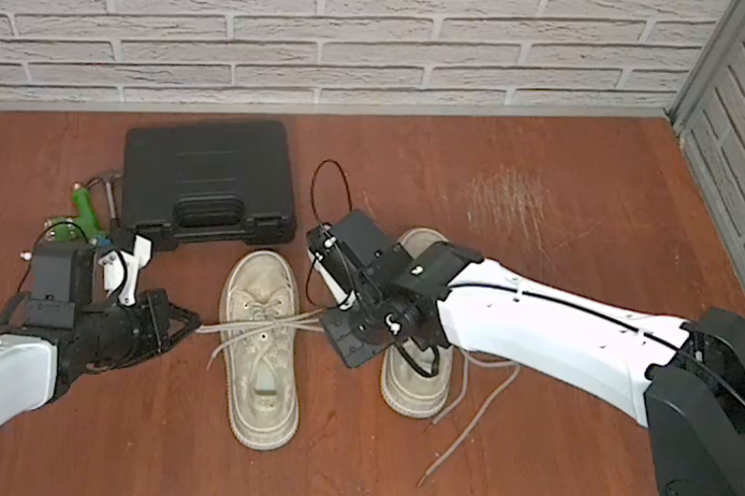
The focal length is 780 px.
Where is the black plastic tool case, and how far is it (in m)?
(228, 176), 1.078 m
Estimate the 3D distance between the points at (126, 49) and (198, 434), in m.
0.589
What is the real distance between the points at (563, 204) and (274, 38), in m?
0.487
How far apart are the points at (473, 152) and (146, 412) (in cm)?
61.5
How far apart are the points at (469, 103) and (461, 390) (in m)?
0.515
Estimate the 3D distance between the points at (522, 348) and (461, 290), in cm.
6.5
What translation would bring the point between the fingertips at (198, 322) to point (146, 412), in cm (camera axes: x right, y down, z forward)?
-6.1, 10.7, 0.1
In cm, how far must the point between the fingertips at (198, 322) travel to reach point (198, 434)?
12.8
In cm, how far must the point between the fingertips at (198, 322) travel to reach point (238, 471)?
17.4
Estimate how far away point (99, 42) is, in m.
1.173
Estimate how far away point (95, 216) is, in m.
1.087
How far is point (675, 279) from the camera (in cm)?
104.8
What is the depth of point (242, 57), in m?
1.195
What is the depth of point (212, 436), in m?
0.898
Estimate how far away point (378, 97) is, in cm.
125.9
